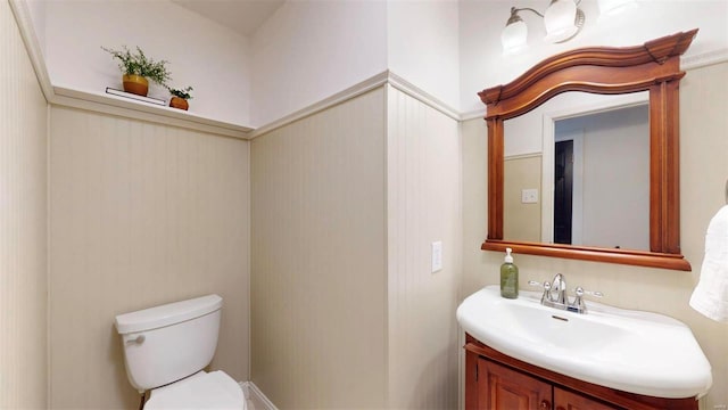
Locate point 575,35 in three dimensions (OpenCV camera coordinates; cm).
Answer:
(88, -70, 120)

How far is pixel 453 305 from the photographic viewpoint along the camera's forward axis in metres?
1.51

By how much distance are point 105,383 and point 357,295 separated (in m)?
1.38

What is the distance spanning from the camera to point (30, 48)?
0.86 metres

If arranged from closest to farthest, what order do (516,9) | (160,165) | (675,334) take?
(675,334), (516,9), (160,165)

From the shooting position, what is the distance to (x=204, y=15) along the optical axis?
1780 mm

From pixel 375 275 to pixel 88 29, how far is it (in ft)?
6.06

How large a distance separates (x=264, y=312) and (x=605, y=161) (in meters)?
1.92

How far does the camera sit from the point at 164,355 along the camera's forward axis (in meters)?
1.40

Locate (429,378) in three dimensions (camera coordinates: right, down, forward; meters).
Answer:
(0.30, 0.80, 1.33)

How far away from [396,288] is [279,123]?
1129 millimetres

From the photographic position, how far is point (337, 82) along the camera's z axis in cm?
131

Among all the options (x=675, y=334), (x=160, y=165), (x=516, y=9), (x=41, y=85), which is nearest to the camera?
(x=675, y=334)

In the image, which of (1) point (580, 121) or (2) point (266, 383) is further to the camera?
(2) point (266, 383)

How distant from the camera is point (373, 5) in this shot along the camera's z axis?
3.78 feet

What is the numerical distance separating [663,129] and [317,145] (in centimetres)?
134

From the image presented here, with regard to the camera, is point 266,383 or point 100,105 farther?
point 266,383

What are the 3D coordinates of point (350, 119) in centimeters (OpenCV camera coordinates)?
(-6, -37, 124)

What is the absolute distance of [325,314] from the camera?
137 centimetres

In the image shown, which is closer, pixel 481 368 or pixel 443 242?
pixel 481 368

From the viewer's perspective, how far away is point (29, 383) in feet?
3.05

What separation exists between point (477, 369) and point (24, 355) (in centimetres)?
149

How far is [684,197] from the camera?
1.00 m
